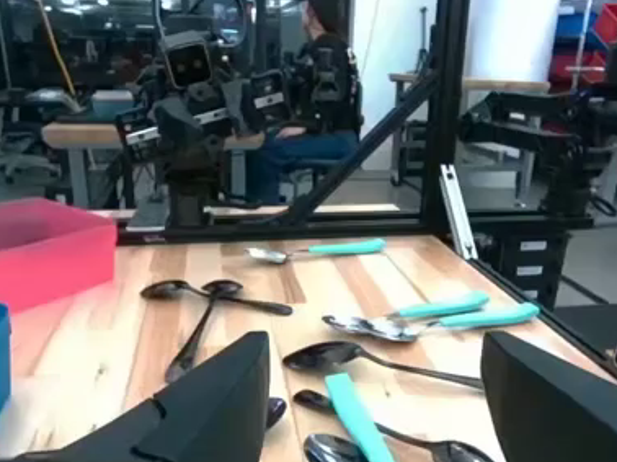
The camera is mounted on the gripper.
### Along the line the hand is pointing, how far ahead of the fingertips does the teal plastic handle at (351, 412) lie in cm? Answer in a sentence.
It's 20.4 centimeters.

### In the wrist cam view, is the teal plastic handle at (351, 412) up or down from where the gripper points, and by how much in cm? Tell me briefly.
16.0 centimeters down relative to the gripper axis.

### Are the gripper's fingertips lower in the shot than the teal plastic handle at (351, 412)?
No.

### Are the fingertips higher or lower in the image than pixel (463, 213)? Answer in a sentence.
In the image, the fingertips appear lower than pixel (463, 213).

